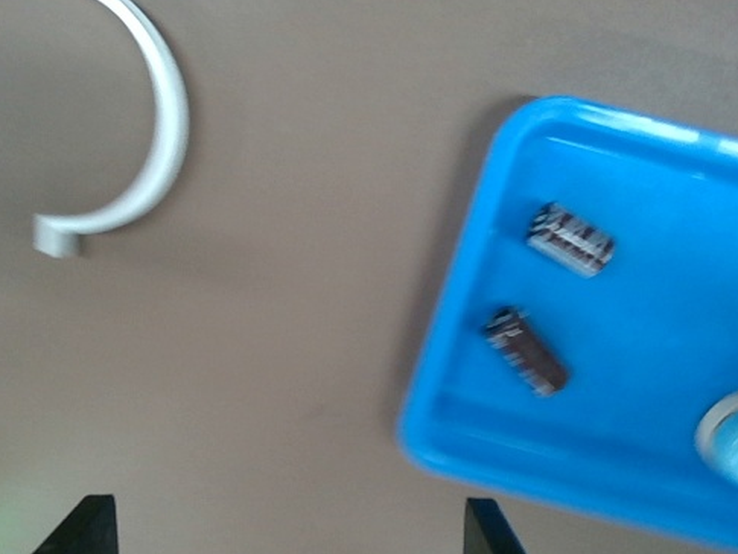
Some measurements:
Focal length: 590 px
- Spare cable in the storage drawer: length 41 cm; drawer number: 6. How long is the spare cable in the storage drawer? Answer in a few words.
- 41 cm long
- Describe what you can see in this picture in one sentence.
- A blue tray holding two dark cylindrical parts and a partly visible round item sits on a brownish-grey surface, with a curved white object to the upper left and two black gripper fingers at the bottom edge.
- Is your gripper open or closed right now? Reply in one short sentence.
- My gripper is open.
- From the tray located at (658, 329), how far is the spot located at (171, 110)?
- approx 35.1 cm
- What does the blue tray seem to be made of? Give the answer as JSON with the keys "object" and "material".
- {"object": "blue tray", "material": "plastic"}
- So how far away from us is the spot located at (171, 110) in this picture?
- Maybe 36.0 cm.
